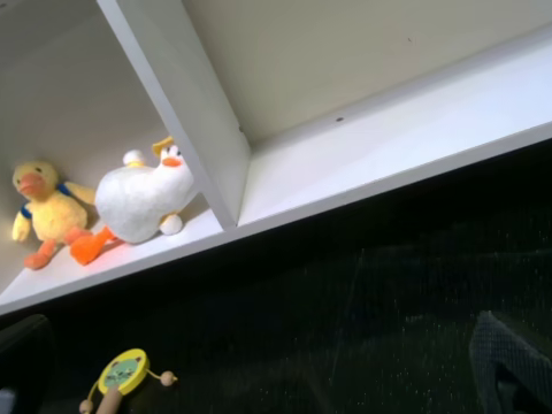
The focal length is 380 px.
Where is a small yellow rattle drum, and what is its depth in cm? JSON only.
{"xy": [127, 369], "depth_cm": 35.1}
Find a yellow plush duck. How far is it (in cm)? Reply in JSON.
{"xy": [53, 212], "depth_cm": 46.3}
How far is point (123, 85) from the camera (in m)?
0.44
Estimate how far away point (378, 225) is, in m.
0.38
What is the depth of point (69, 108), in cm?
46.2
